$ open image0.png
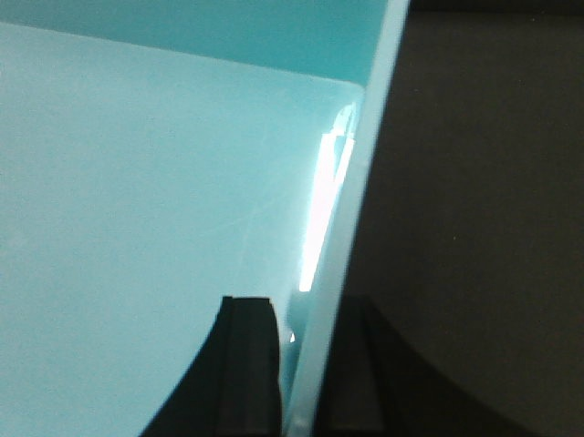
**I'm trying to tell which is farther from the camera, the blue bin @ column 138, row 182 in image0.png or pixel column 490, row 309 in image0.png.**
pixel column 490, row 309 in image0.png

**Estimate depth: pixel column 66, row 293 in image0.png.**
19.1 centimetres

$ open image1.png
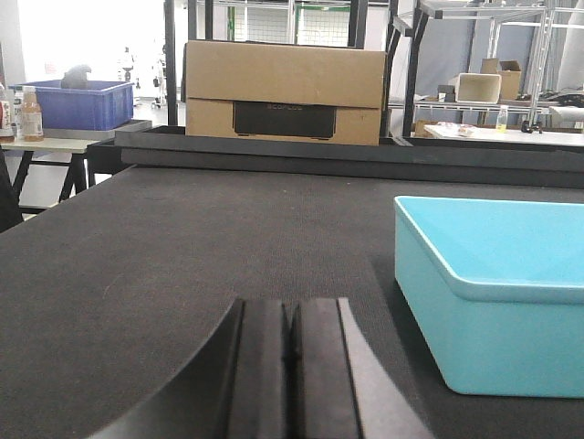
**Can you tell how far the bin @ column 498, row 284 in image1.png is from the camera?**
32.0 centimetres

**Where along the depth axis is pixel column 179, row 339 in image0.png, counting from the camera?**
18.8 centimetres

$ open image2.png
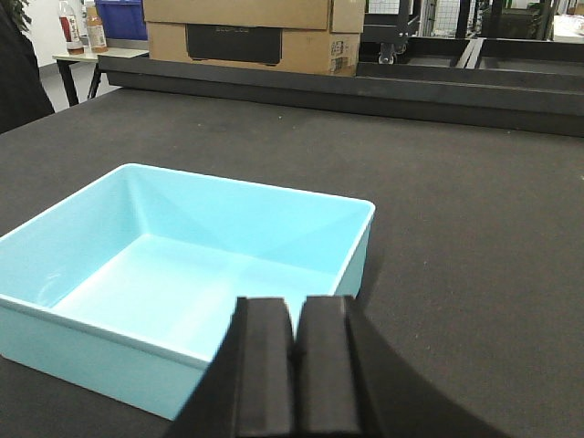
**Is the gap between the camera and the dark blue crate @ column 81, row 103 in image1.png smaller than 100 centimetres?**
no

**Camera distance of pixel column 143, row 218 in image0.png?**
19.4 centimetres

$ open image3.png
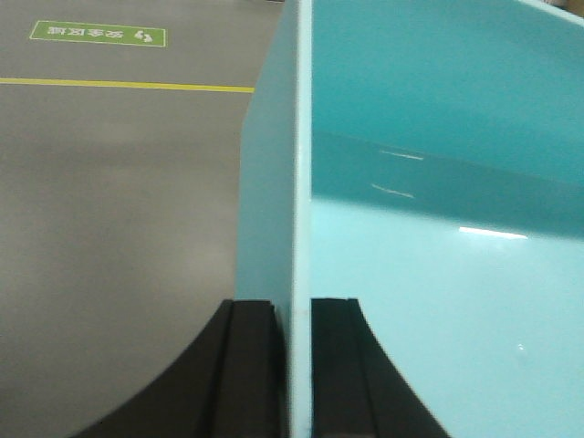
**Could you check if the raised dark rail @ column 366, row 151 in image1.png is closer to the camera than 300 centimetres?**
yes

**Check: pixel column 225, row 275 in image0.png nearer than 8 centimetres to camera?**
no

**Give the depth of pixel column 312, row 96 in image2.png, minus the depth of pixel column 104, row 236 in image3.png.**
-36.6 centimetres

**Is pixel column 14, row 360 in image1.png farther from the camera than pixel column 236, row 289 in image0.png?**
yes

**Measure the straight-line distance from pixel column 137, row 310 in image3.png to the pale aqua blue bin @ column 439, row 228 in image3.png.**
125.5 centimetres

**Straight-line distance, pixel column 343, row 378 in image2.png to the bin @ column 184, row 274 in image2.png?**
45.8 centimetres

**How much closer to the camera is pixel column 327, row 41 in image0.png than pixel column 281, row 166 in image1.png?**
90.2 centimetres

